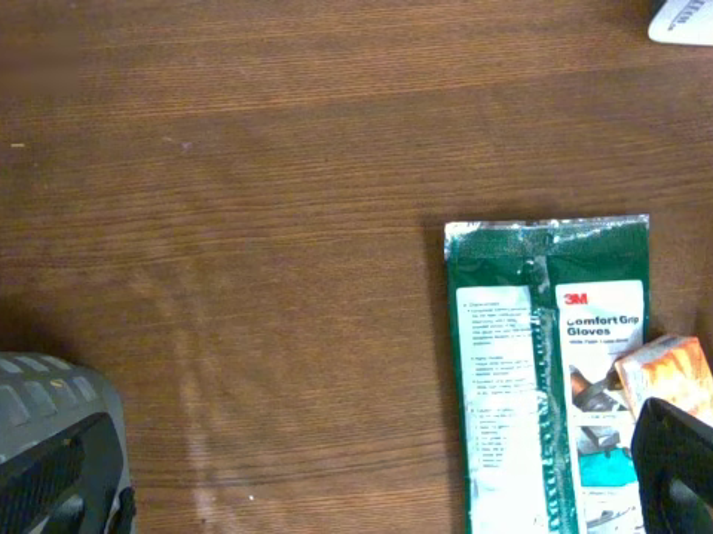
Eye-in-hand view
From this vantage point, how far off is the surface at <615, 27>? 35.3 cm
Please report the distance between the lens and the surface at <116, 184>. 35.6 cm
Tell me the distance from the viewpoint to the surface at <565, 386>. 32.0 cm
